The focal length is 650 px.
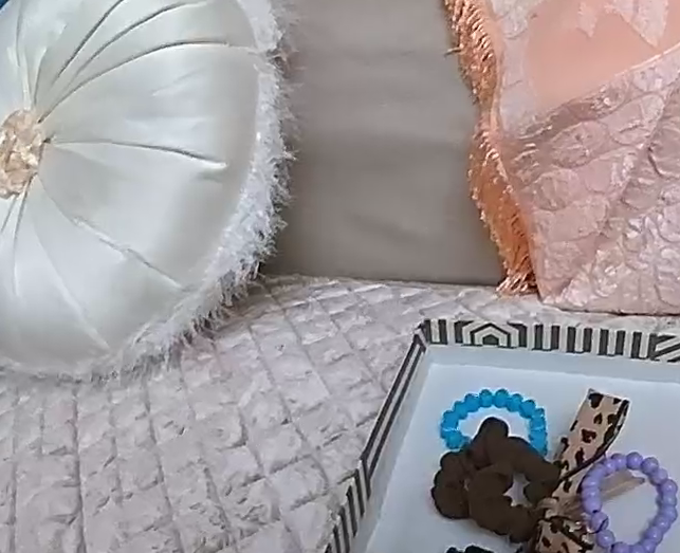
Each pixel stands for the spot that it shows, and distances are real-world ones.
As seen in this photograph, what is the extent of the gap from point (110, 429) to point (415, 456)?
228 mm

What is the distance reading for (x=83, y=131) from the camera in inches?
18.49

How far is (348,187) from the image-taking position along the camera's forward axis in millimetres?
571

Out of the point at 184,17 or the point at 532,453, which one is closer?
the point at 532,453

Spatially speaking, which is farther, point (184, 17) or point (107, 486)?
point (184, 17)

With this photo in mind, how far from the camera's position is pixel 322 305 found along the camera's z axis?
55.1 centimetres

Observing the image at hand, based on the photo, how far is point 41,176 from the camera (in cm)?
48.1

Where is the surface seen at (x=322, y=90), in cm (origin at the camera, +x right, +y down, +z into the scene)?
(-2.1, -15.8, 54.3)

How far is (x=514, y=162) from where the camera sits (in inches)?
17.86

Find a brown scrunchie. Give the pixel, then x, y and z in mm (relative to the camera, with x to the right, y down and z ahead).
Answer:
[479, 483], at (64, 97, 289)

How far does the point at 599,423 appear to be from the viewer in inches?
12.07

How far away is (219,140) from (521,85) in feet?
0.696

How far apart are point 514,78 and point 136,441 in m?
0.354

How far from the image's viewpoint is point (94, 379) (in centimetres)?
49.5

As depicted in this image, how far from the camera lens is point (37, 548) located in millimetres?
352

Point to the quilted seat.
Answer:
(121, 500)

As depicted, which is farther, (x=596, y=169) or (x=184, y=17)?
(x=184, y=17)

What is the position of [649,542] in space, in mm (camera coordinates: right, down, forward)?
(143, 123, 262)

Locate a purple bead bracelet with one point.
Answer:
(633, 503)

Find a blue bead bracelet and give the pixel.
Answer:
[464, 409]

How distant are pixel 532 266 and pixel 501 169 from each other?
0.095m

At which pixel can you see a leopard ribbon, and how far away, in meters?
(559, 520), 0.265 meters
